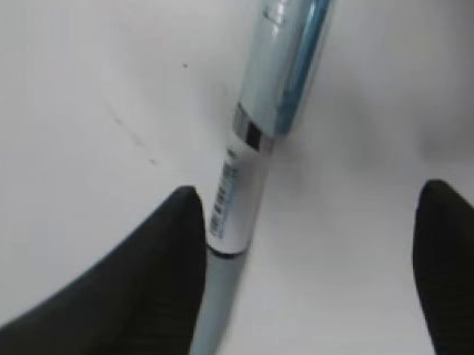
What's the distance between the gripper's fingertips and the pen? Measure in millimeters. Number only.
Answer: 48
